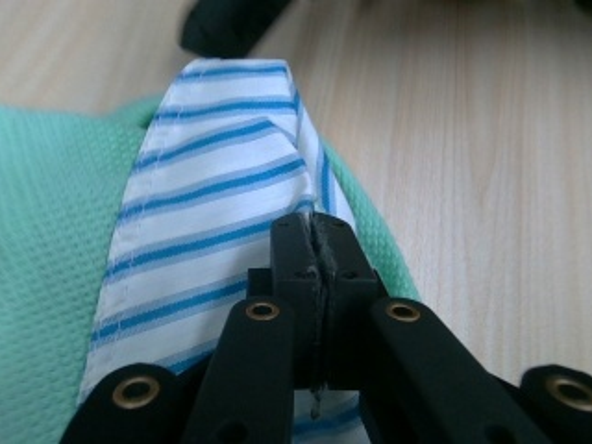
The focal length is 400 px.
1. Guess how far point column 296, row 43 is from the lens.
It's roughly 185 millimeters from the lens.
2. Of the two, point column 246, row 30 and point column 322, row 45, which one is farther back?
Point column 322, row 45 lies farther out.
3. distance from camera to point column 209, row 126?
I'd estimate 115 millimeters.
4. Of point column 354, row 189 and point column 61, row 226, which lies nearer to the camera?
Point column 61, row 226, it seems.
